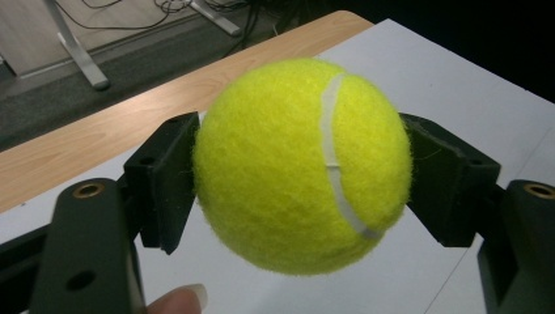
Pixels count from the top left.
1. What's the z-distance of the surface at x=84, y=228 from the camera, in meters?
about 0.061m
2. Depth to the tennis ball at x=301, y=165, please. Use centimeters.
about 7.4cm
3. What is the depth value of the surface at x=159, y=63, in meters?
about 1.512m
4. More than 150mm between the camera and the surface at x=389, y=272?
yes
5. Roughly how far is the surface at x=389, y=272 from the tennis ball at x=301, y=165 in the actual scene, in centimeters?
about 21.7cm
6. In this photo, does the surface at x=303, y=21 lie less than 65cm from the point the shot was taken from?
no
